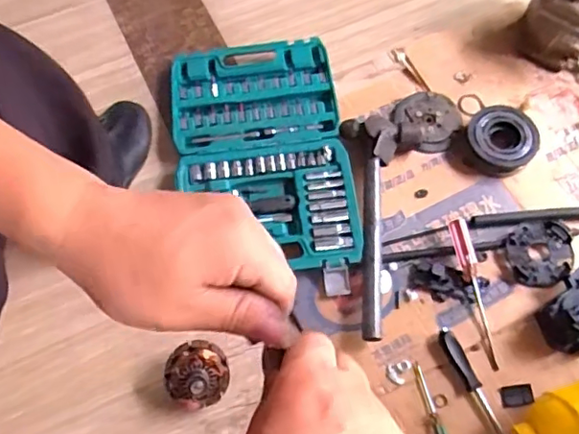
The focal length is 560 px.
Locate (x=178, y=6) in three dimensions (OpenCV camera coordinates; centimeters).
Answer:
(-19.3, -36.7, 98.6)

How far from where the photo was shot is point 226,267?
26.9 cm

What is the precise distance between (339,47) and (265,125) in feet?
0.76

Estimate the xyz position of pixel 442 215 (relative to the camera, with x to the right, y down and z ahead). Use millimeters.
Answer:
(222, -2, 821)

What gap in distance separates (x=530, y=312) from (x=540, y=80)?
41.2 centimetres

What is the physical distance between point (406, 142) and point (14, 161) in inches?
26.02

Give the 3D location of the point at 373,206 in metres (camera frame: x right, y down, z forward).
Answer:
(0.118, -0.014, 0.795)

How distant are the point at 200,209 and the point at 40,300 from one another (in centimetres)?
57.1

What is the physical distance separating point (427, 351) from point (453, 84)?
17.50 inches

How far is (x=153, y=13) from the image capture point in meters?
0.99

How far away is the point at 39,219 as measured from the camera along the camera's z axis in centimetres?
25.4

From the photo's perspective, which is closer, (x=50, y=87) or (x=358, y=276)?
(x=50, y=87)

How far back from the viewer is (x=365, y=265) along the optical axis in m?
0.77

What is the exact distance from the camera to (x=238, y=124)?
858 mm

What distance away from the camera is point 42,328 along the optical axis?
744 millimetres

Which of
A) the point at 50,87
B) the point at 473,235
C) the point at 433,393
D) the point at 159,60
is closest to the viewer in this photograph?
the point at 50,87

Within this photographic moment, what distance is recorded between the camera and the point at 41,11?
99.0cm

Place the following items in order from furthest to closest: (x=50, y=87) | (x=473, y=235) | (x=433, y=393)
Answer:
(x=473, y=235) > (x=433, y=393) > (x=50, y=87)

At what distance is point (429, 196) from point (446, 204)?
2.7cm

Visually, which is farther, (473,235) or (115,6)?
(115,6)

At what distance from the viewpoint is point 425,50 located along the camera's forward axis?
965 mm

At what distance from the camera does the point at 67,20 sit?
991mm

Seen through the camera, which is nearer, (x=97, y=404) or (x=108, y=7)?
(x=97, y=404)
